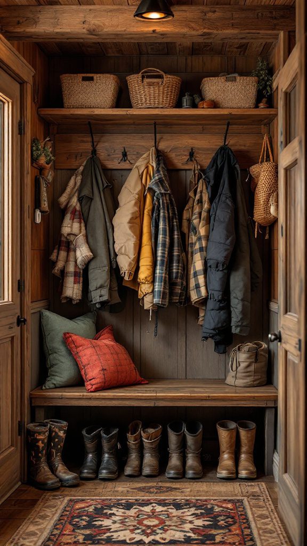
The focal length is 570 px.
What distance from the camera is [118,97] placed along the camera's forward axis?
3938mm

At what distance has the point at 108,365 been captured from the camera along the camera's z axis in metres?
3.55

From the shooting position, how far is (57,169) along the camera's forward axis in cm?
400

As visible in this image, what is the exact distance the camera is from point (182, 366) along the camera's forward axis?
13.0 ft

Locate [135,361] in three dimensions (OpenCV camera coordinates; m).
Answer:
(-0.13, 0.62, 3.98)

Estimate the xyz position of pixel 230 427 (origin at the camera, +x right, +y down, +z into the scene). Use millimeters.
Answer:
(488, 977, 3588)

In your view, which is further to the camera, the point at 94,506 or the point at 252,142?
the point at 252,142

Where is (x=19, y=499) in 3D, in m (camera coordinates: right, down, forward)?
(-0.73, 1.23, 3.08)

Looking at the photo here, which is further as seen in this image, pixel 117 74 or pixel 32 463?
pixel 117 74

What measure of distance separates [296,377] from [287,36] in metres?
1.98

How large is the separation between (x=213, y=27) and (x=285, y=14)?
1.38 feet

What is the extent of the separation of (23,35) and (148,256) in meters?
1.51

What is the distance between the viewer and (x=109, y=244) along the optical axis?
3.80 m

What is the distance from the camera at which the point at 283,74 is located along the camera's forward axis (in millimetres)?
2924

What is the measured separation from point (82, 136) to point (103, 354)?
1.54m

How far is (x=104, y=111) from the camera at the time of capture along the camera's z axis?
363cm

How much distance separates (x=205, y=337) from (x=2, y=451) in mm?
1387

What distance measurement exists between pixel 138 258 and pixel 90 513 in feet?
5.21

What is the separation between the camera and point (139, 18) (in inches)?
119

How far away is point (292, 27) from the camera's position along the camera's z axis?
3.25 metres
